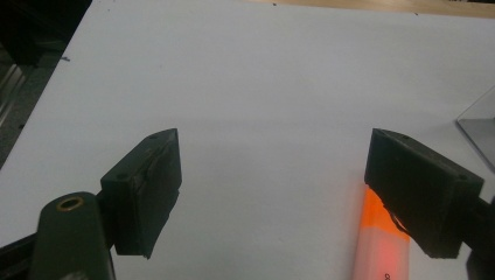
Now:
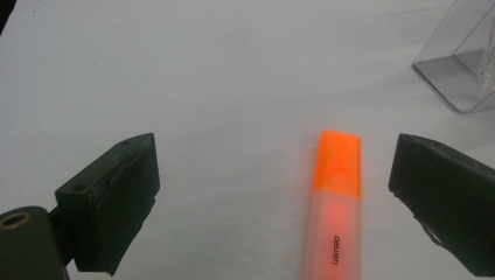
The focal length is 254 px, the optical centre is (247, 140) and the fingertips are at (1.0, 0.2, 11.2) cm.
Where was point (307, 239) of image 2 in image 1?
[356, 273]
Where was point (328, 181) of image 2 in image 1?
[378, 219]
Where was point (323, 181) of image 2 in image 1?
[373, 218]
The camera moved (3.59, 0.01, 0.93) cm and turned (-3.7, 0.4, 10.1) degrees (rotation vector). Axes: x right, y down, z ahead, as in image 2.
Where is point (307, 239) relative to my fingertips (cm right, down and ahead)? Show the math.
Match in image 1: (356, 273)
Lens distortion: small
Without the rotation = (356, 273) rotated by (3.7, -0.4, -10.1) degrees = (370, 232)
Disparity in x = 370 - 307 = 63 px
Pixels from centre = 370 - 247 = 123 px
Depth = (focal length * move right - pixels from centre * move ahead) / disparity = (254 * 3.59 - 123 * 0.93) / 63 = (911.86 - 114.39) / 63 = 797.47 / 63 = 12.7 cm
Right of the camera = (x - centre x) * depth / focal length = (307 - 247) * 12.7 / 254 = 3.0 cm
Down from the camera = (y - centre y) * depth / focal length = (239 - 140) * 12.7 / 254 = 5.0 cm
Offset = (right, down, depth) - fingertips = (3.0, 5.0, 12.7) - (1.0, 0.2, 11.2) = (2.0, 4.8, 1.5) cm
If I closed now, would that point be between the fingertips? no
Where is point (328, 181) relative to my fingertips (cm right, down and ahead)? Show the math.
Match in image 1: (378, 219)
Lens distortion: small
Without the rotation = (378, 219) rotated by (3.7, -0.4, -10.1) degrees = (384, 178)
Disparity in x = 384 - 328 = 56 px
Pixels from centre = 384 - 247 = 137 px
Depth = (focal length * move right - pixels from centre * move ahead) / disparity = (254 * 3.59 - 137 * 0.93) / 56 = (911.86 - 127.41) / 56 = 784.45 / 56 = 14.0 cm
Right of the camera = (x - centre x) * depth / focal length = (328 - 247) * 14.0 / 254 = 4.5 cm
Down from the camera = (y - centre y) * depth / focal length = (181 - 140) * 14.0 / 254 = 2.3 cm
Offset = (right, down, depth) - fingertips = (4.5, 2.3, 14.0) - (1.0, 0.2, 11.2) = (3.5, 2.1, 2.8) cm
If I closed now, would that point be between the fingertips? no
